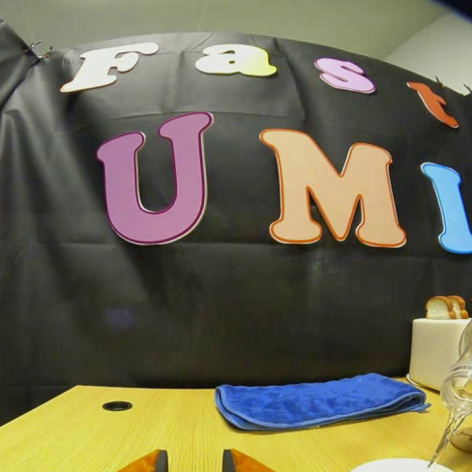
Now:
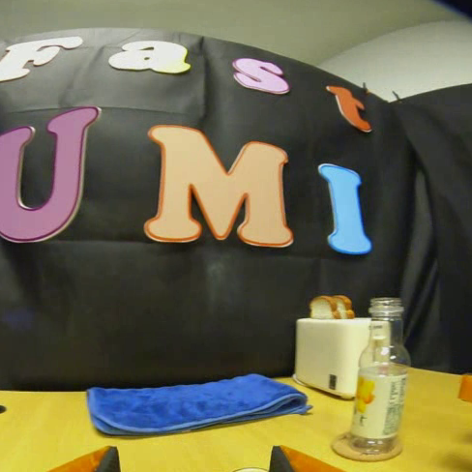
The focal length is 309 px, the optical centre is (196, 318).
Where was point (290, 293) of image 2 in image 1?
[406, 293]
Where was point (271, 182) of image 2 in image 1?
[380, 182]
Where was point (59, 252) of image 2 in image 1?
[185, 254]
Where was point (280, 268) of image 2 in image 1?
[395, 268]
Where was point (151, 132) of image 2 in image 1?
[262, 135]
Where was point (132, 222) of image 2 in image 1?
[254, 225]
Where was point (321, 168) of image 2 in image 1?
[423, 167]
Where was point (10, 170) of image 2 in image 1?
[126, 175]
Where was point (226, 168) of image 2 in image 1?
[338, 170]
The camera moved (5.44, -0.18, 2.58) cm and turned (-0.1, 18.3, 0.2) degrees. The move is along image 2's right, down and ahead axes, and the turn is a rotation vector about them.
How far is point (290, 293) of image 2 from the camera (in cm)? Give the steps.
Match in image 1: (406, 293)
Lens distortion: too large to triangulate
Depth ≈ 66.9 cm
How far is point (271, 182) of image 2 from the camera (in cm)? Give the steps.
Match in image 1: (380, 182)
Lens distortion: too large to triangulate
Depth ≈ 63.8 cm
